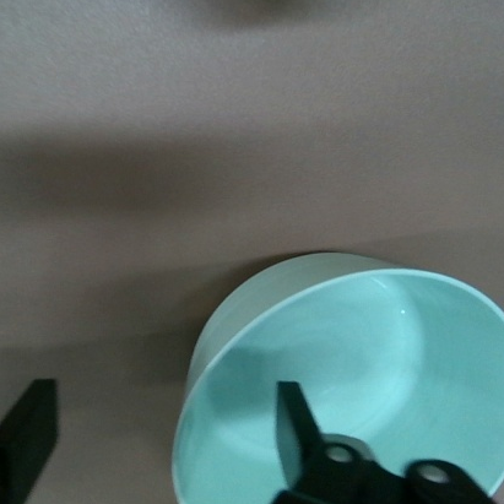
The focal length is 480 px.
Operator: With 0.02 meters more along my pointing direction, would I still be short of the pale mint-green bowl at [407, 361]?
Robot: yes
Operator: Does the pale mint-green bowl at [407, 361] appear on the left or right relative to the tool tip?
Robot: That's right.
